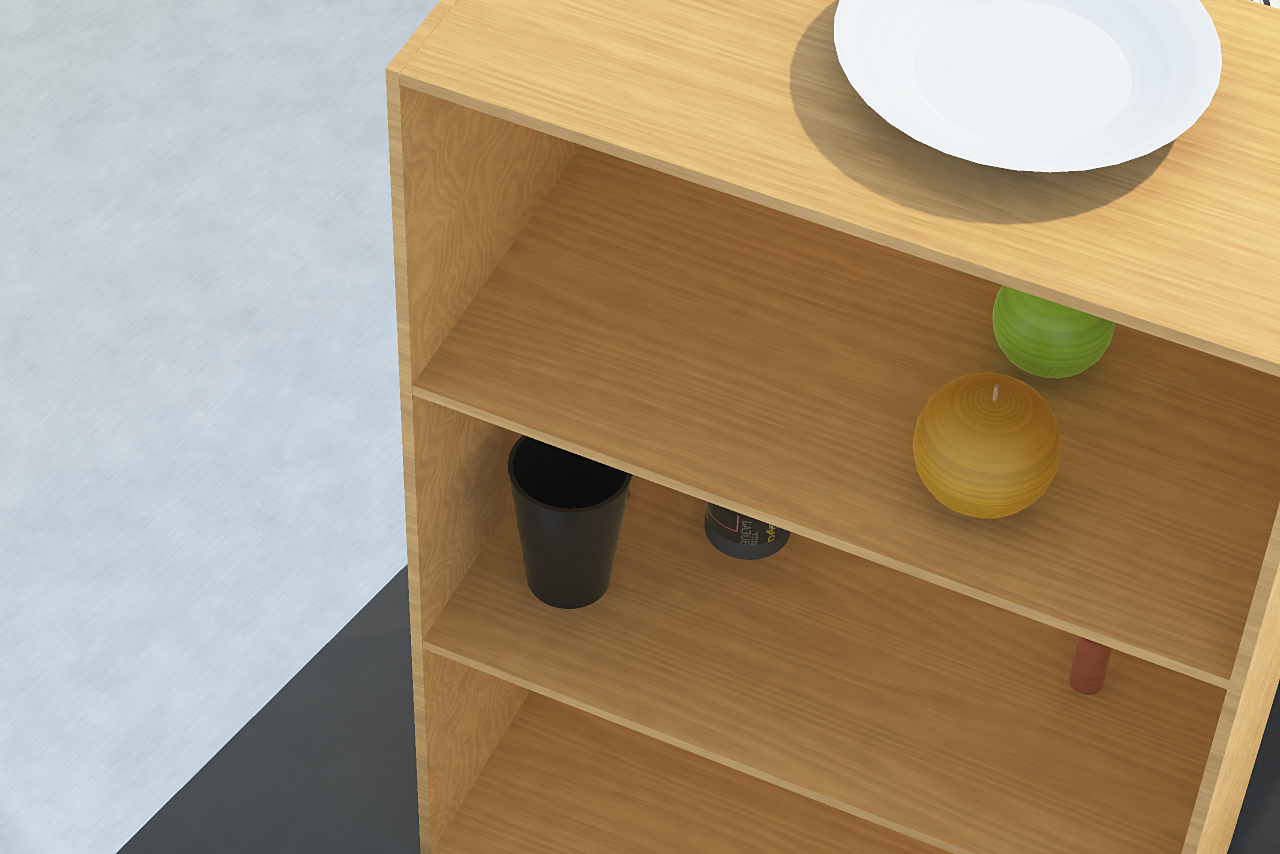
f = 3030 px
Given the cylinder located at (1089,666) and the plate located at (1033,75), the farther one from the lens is the cylinder.
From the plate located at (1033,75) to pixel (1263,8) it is 0.14 metres.
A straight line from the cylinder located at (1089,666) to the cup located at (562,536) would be 0.33 metres long.
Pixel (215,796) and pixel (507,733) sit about 0.21 metres from each other.
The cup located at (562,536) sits 1.83 metres from the camera.
